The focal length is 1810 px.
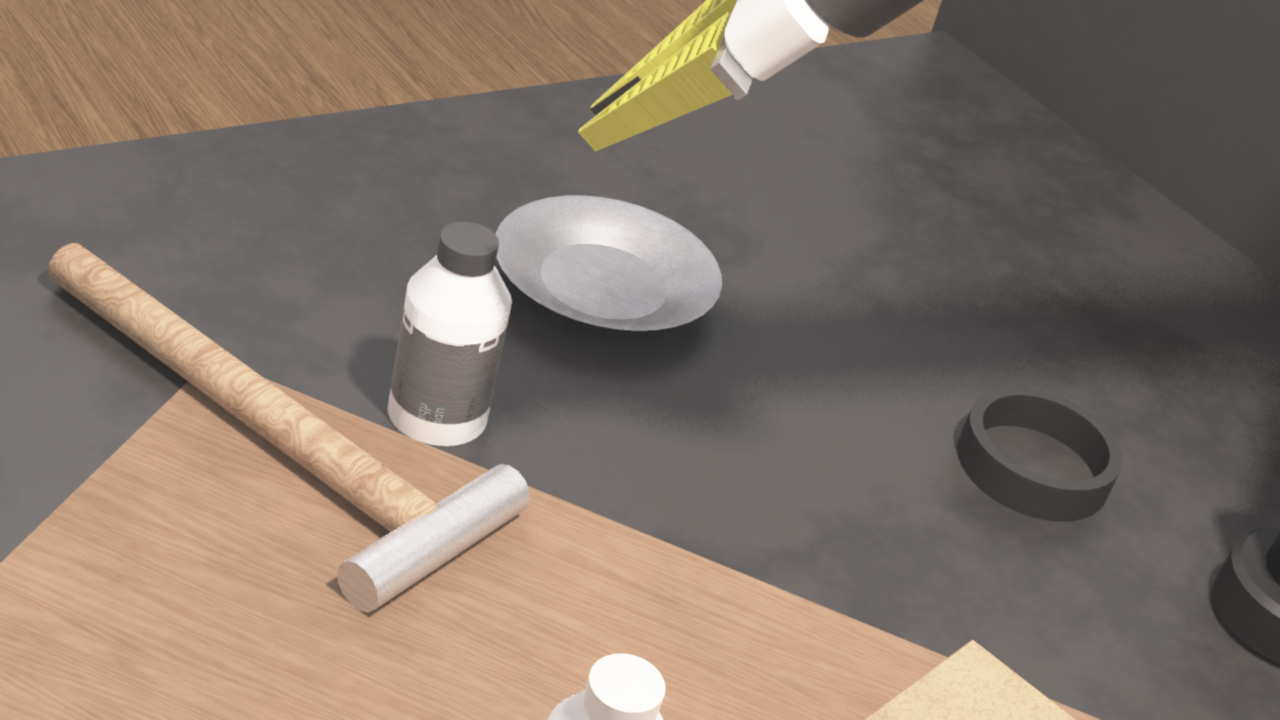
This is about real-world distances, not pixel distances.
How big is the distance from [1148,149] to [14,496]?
34.59 inches

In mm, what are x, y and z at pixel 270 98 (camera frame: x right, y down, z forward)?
(-564, -399, 2769)

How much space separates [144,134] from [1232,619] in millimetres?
1997

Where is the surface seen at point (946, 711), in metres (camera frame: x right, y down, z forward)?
(0.140, 0.160, 0.826)

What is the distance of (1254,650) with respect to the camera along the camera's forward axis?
0.965 meters

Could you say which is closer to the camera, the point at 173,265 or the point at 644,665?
the point at 644,665

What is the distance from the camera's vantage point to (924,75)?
56.97 inches

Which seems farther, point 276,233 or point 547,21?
point 547,21

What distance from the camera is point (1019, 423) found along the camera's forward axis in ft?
3.572

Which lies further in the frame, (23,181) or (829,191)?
(829,191)

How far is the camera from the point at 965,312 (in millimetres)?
1180

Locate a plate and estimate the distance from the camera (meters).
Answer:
[608, 263], 1.130 meters

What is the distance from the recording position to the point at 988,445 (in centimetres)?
102.8

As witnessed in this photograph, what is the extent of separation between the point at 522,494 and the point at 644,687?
23.0cm

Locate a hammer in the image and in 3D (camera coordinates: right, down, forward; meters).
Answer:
(306, 441), at (-0.168, 0.041, 0.912)

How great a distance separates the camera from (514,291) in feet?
3.583

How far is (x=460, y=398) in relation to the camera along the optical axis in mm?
948

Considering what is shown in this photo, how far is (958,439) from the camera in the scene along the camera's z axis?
3.499ft

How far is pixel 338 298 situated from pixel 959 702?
433 millimetres
